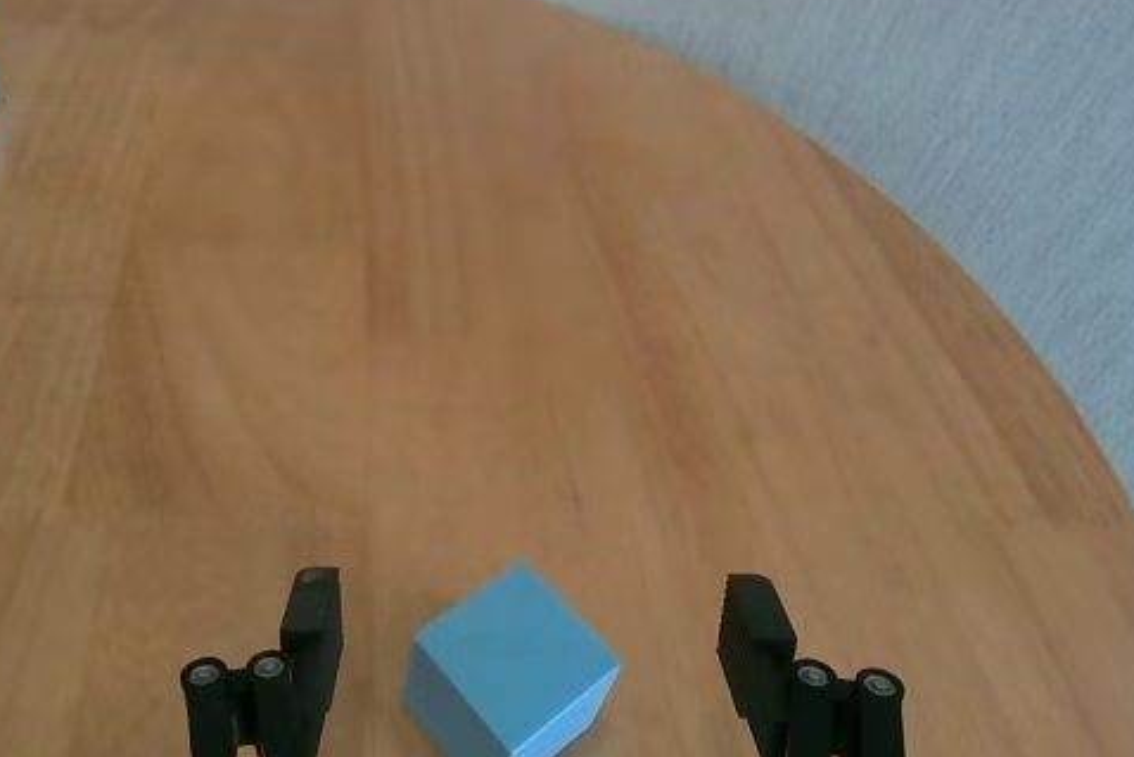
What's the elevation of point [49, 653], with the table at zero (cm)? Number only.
0.0
